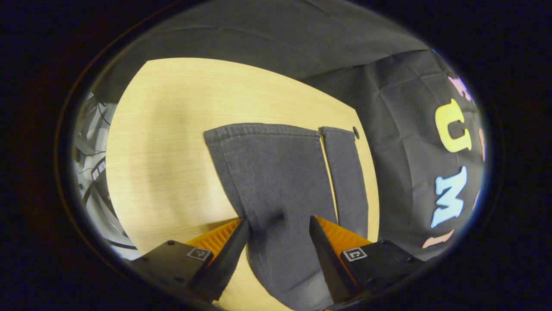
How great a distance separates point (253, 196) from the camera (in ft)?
0.568

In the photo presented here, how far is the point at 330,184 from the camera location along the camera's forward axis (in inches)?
11.12

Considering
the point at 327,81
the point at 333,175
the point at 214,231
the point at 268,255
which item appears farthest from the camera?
the point at 327,81

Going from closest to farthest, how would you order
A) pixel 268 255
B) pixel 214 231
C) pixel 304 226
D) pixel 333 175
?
pixel 214 231 → pixel 268 255 → pixel 304 226 → pixel 333 175

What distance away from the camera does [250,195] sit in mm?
171

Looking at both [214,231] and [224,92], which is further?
[224,92]

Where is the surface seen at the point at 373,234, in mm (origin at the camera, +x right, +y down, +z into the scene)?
(484, 421, 456)

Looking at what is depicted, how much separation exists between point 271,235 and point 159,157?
18.8 centimetres

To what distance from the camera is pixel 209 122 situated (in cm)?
16.5

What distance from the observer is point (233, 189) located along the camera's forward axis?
0.532 feet

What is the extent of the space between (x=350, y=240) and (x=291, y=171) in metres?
0.157

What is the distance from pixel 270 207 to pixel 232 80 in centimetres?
25.0

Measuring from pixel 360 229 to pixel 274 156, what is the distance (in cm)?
40.5

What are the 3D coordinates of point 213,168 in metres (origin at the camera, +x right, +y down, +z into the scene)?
(-0.077, 0.013, 0.158)

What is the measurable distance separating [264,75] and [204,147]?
22.5 centimetres

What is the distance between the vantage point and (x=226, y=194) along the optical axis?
159 millimetres

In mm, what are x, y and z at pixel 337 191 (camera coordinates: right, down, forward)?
(147, 88, 296)

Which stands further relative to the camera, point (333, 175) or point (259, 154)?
point (333, 175)

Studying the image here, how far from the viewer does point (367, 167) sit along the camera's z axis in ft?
1.564

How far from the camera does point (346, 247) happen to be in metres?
0.069

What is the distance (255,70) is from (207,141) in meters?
0.218

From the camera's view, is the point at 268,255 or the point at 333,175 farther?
the point at 333,175

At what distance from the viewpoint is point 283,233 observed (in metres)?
0.183
